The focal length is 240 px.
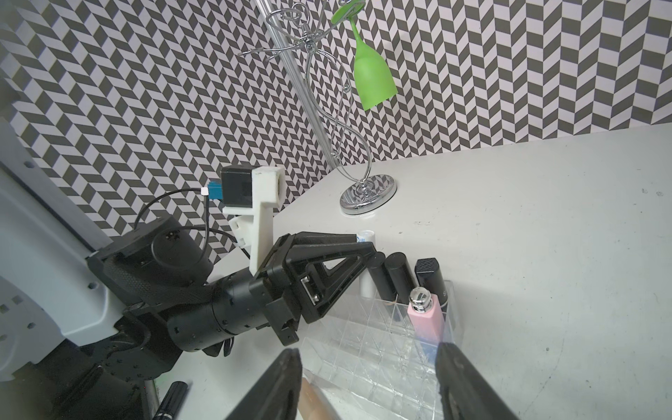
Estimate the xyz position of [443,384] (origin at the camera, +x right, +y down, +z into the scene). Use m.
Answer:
(0.030, 0.053, 0.081)

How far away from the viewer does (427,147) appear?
65.9 cm

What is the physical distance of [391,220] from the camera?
0.454m

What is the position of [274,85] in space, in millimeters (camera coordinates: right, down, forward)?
(-264, -416, 769)

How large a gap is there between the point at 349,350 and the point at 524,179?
0.386m

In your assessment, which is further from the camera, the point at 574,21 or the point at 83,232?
the point at 574,21

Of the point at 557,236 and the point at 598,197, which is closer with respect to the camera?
the point at 557,236

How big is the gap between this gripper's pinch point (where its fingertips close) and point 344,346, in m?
0.200

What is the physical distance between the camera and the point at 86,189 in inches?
18.91

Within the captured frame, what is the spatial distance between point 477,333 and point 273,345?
25.0 cm

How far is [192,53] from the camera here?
0.596m

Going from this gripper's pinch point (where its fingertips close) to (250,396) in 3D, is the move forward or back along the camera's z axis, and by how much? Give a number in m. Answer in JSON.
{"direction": "back", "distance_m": 0.031}

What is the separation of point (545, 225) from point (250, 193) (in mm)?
357

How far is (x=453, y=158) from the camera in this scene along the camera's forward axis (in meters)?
0.574

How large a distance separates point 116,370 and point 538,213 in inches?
20.42

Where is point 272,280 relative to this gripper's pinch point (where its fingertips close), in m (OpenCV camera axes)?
(-0.071, -0.003, 0.104)

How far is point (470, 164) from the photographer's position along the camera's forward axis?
0.516 meters

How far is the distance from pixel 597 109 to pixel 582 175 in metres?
0.155

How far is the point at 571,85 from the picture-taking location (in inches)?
16.56

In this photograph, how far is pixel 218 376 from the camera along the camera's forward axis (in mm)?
305

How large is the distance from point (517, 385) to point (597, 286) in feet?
0.424

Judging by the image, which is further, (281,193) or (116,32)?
(116,32)

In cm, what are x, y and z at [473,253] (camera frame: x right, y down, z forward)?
(16.0, 4.1, 31.7)

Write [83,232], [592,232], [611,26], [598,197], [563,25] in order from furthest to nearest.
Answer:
[563,25]
[611,26]
[598,197]
[592,232]
[83,232]

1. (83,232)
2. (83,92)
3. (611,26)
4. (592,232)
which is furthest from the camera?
(83,92)

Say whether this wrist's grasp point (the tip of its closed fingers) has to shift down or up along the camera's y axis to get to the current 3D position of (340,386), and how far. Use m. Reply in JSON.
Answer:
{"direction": "down", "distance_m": 0.107}

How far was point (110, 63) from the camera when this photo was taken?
0.494 m
